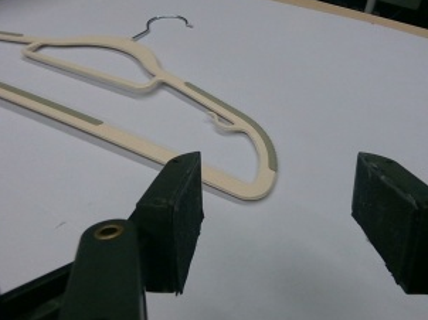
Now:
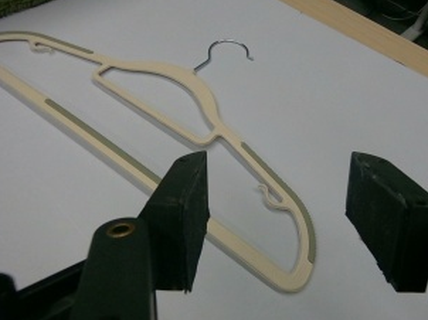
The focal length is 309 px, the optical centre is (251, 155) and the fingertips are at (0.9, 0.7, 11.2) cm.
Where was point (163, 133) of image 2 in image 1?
[102, 89]
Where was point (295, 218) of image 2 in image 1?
[250, 136]
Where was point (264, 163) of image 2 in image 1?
[209, 94]
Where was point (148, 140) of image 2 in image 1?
[84, 96]
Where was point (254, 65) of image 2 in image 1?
[194, 30]
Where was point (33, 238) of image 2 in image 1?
out of view
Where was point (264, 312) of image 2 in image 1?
[226, 223]
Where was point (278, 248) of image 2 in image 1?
[235, 164]
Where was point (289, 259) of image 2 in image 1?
[249, 172]
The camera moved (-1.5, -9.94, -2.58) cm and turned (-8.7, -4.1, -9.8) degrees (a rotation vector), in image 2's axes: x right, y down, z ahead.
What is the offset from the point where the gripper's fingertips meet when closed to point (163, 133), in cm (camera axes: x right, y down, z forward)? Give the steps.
Match in image 1: (102, 89)
Lens distortion: small
Without the rotation = (102, 89) rotated by (8.7, 4.1, 9.8) degrees = (139, 17)
Shift in y = 17 - 133 = -116 px
Pixels from centre = 17 - 155 = -138 px
Depth = (focal length * move down - pixels from centre * move ahead) / shift = (309 * (-9.94) - (-138) * (-2.58)) / (-116) = (-3071.46 - 356.04) / (-116) = -3427.5 / (-116) = 29.5 cm
Right of the camera = (x - centre x) * depth / focal length = (163 - 251) * 29.5 / 309 = -8.4 cm
Down from the camera = (y - centre y) * depth / focal length = (133 - 155) * 29.5 / 309 = -2.1 cm
From the fingertips = (right, down, depth) - fingertips = (-8.4, -2.1, 29.5) - (0.9, 0.7, 11.2) = (-9.3, -2.8, 18.3) cm
Would the fingertips close on that exact spot? no
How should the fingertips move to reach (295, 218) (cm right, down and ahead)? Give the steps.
Match in image 1: (250, 136)
Lens distortion: small
Without the rotation = (250, 136) rotated by (8.7, 4.1, 9.8) degrees = (280, 90)
Shift in y = 90 - 218 = -128 px
Pixels from centre = 90 - 155 = -65 px
Depth = (focal length * move down - pixels from centre * move ahead) / shift = (309 * (-9.94) - (-65) * (-2.58)) / (-128) = (-3071.46 - 167.7) / (-128) = -3239.16 / (-128) = 25.3 cm
Right of the camera = (x - centre x) * depth / focal length = (295 - 251) * 25.3 / 309 = 3.6 cm
Down from the camera = (y - centre y) * depth / focal length = (218 - 155) * 25.3 / 309 = 5.2 cm
From the fingertips = (right, down, depth) - fingertips = (3.6, 5.2, 25.3) - (0.9, 0.7, 11.2) = (2.7, 4.5, 14.1) cm
Would the fingertips close on that exact spot? no
